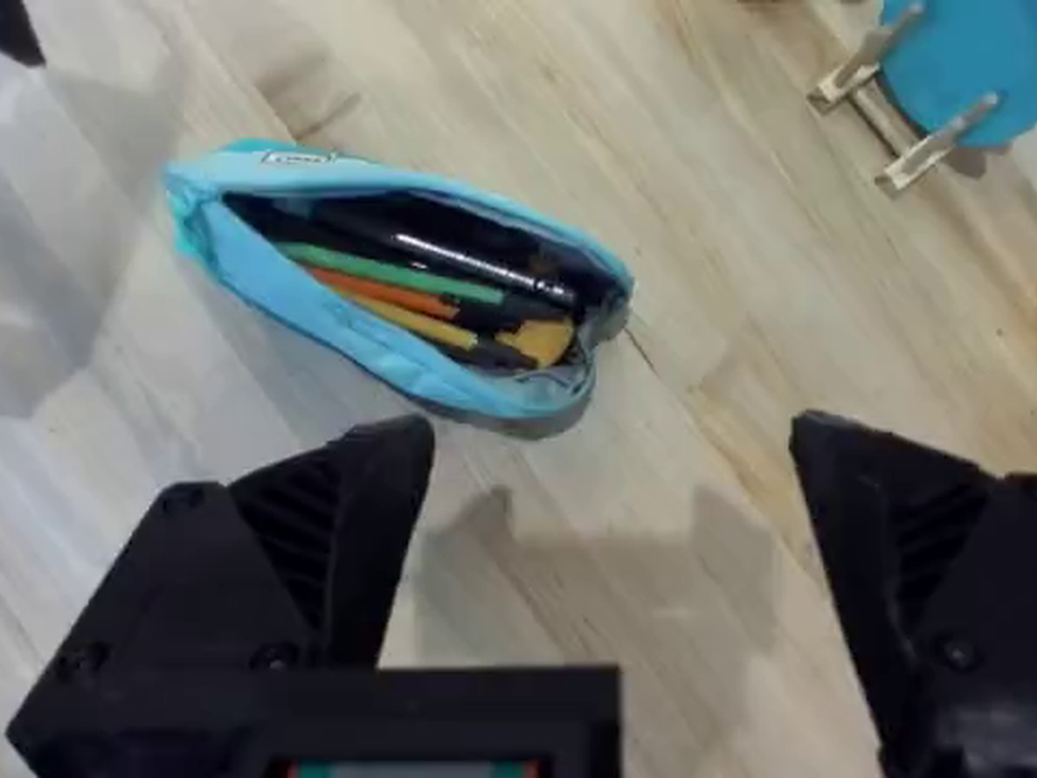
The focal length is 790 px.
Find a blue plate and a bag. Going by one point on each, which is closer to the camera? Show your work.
Blue plate: pixel (984, 46), depth ~ 43.2 cm
Bag: pixel (264, 169), depth ~ 37.7 cm
Comparison: 37.7 < 43.2
Closer to the camera: bag
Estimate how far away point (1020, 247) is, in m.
0.503
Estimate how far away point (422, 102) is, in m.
0.463
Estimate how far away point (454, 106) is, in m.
0.466
